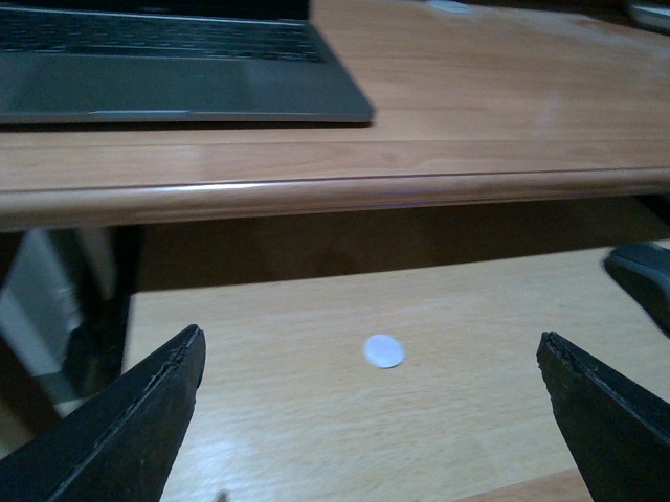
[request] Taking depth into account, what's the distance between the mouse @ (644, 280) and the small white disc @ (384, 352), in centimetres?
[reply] 22.5
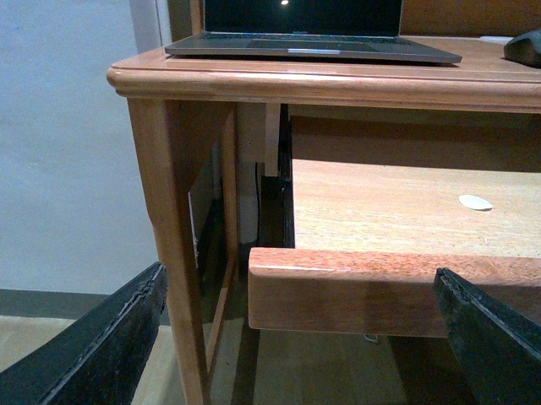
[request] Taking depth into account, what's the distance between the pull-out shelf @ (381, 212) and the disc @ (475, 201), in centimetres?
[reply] 8.7
